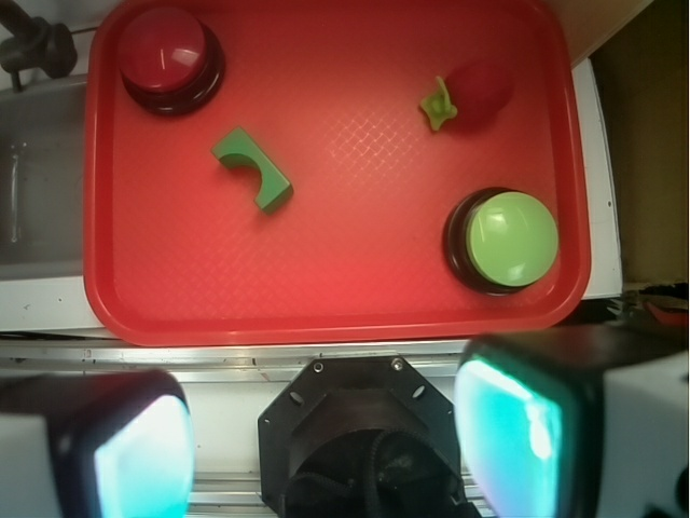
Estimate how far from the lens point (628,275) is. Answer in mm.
Estimated at 307 millimetres.

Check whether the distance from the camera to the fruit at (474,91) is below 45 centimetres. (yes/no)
yes

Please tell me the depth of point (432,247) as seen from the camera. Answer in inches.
I'd say 11.7 inches.

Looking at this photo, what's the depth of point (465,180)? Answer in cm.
Maybe 29.9 centimetres.

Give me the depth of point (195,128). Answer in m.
Point (195,128) sits about 0.297 metres away.

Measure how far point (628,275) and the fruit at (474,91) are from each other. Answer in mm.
They're about 220 millimetres apart.

